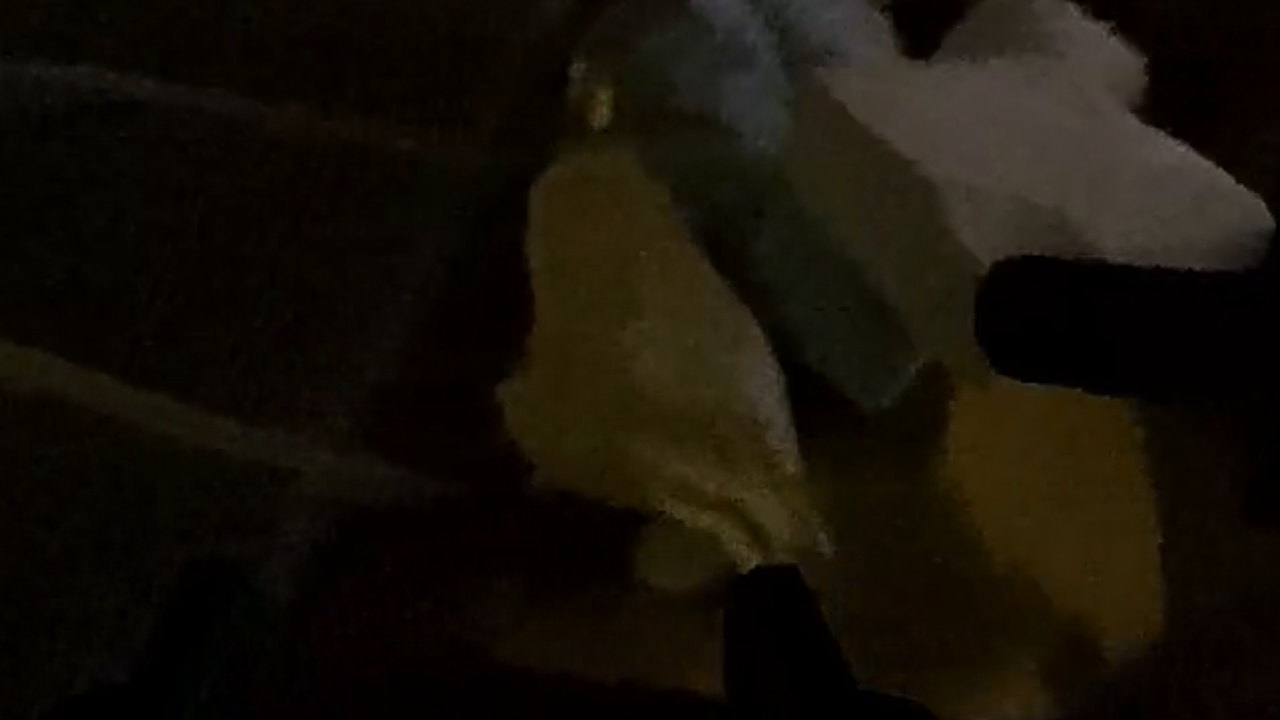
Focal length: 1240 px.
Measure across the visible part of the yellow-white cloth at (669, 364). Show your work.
Physical size ≈ 5.4 cm
Edges: (521, 456), (750, 314)
Size in pixels = √((750 - 521)² + (456 - 314)²) = 269 px
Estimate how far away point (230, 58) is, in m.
0.382
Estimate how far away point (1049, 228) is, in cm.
19.5
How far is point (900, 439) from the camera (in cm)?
25.4
